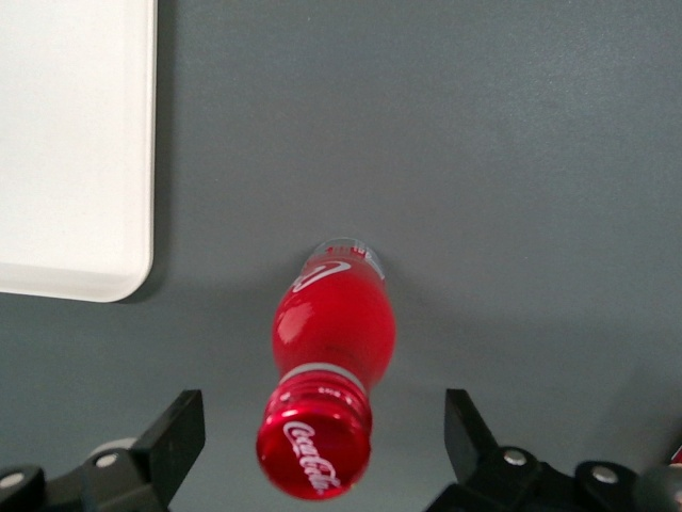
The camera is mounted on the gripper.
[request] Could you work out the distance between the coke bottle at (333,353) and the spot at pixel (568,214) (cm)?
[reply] 22.1
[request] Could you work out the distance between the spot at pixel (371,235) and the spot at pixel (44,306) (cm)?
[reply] 23.3
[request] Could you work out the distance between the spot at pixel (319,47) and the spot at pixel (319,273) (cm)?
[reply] 16.0
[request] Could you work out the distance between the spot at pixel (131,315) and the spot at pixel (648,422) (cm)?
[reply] 37.9
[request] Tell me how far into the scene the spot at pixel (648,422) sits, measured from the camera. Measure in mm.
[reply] 296
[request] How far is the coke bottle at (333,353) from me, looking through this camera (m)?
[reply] 0.118
